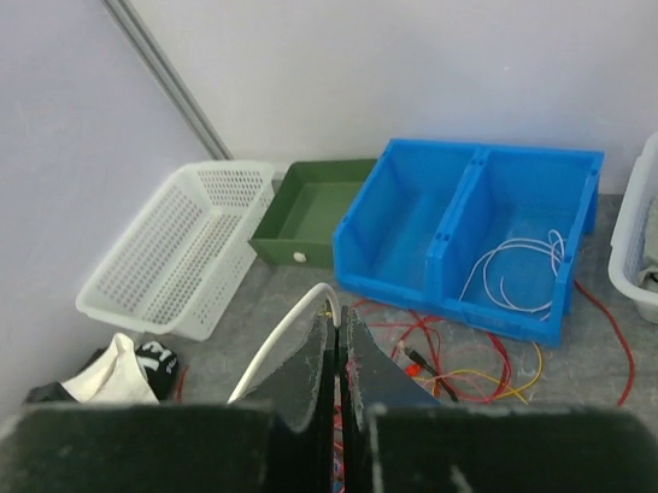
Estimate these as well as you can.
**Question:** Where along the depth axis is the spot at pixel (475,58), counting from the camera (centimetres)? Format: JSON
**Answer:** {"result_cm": 62.4}

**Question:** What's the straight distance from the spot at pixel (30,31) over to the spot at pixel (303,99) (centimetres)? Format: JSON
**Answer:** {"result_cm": 41.7}

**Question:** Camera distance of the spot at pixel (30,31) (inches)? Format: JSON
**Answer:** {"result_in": 27.9}

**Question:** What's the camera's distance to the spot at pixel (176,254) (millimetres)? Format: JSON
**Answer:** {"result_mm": 932}

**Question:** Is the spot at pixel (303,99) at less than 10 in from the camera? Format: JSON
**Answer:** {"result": false}

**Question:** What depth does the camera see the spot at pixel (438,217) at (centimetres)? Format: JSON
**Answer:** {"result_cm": 75.2}

